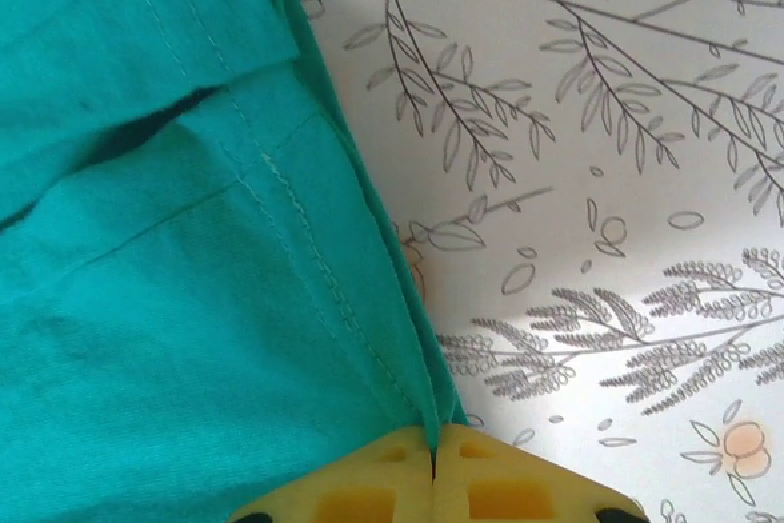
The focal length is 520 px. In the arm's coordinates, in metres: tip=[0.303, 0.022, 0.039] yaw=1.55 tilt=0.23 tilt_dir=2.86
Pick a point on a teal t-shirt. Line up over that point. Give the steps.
Teal t-shirt: at (415, 394)
Going straight down, the gripper lands at: (427, 415)
Error right in the picture ≈ -0.002 m
Error up in the picture ≈ 0.005 m
Picture right, in the arm's axes = (cos(yaw), sin(yaw)) = (cos(1.55), sin(1.55)) = (0.021, 1.000)
Picture up, in the arm's axes = (-sin(yaw), cos(yaw)) = (-1.000, 0.021)
Move = error right * picture right + error up * picture up = -0.002 * (0.021, 1.000) + 0.005 * (-1.000, 0.021) = (-0.005, -0.002) m
New position = tip + move = (0.303, 0.022) + (-0.005, -0.002) = (0.298, 0.020) m
Length of the move = sqrt((-0.005)^2 + (-0.002)^2) = 0.005 m
Already lined up (within 0.02 m)? 0.005 < 0.02, so yes
